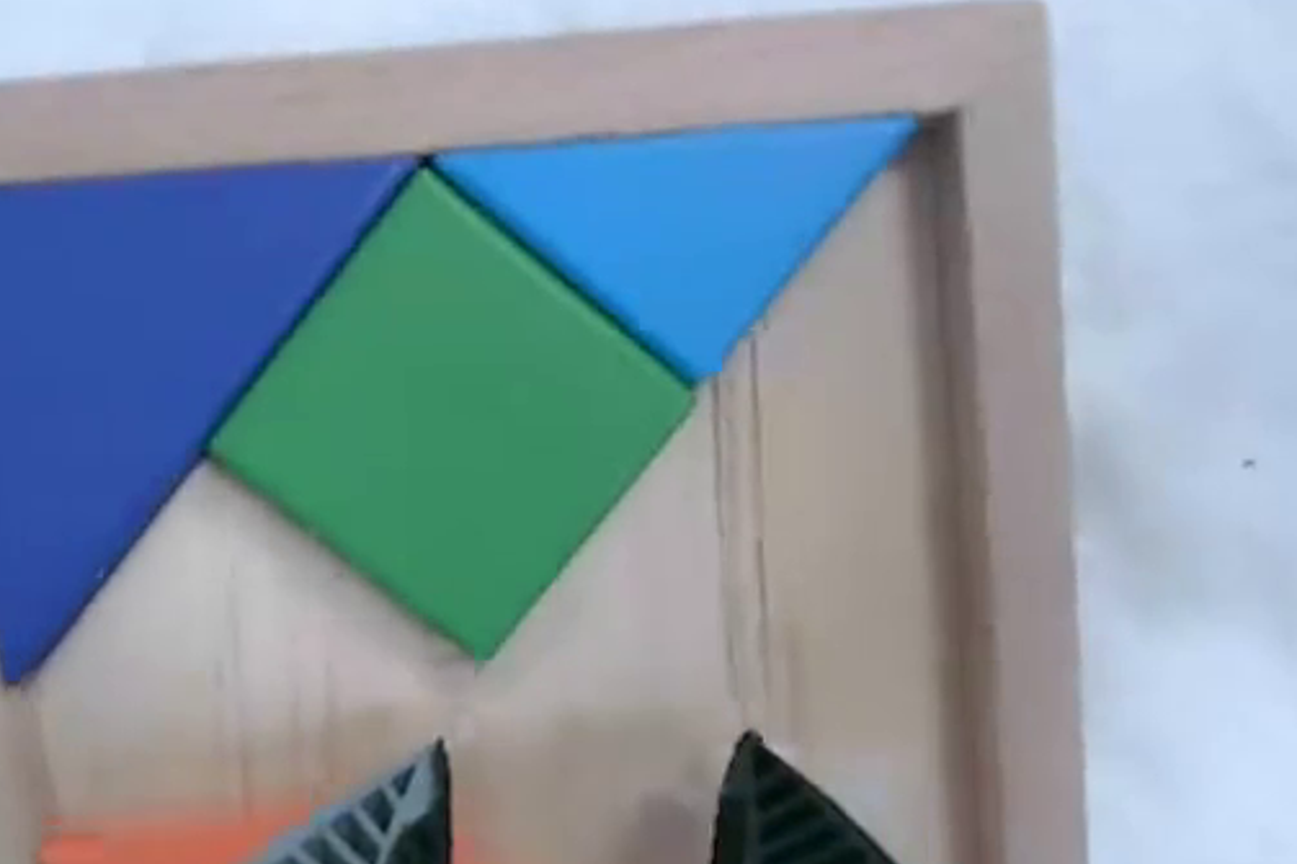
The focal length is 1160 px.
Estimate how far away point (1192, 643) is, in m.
0.14
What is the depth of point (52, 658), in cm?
13.0
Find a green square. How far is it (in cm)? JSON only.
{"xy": [455, 424], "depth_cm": 12.5}
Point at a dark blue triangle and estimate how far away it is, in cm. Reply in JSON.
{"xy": [78, 372], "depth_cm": 12.3}
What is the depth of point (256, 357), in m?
0.12
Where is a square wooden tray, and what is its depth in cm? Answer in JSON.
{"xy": [1006, 475], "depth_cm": 13.0}
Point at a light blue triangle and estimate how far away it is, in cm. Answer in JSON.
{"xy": [684, 205], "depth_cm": 12.3}
